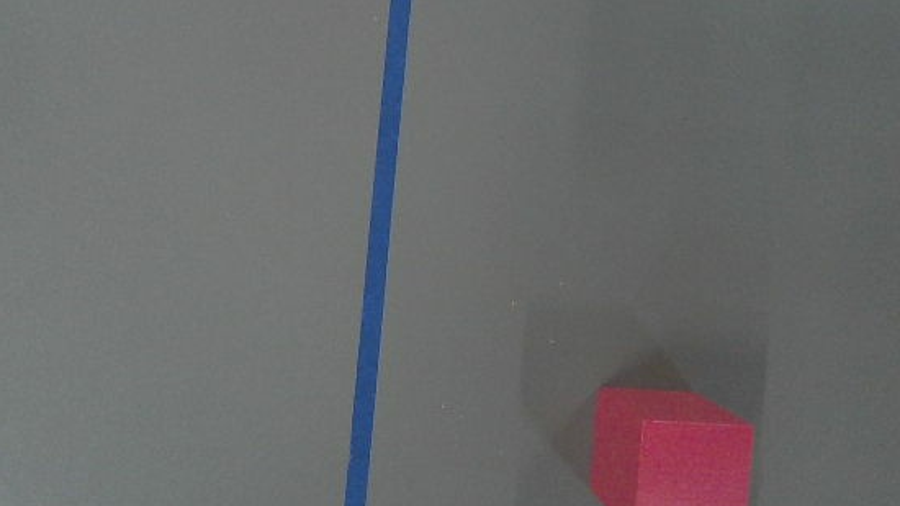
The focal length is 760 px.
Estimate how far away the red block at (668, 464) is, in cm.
33.2
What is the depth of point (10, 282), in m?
0.341
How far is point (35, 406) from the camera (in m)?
0.342
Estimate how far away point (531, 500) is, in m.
0.364
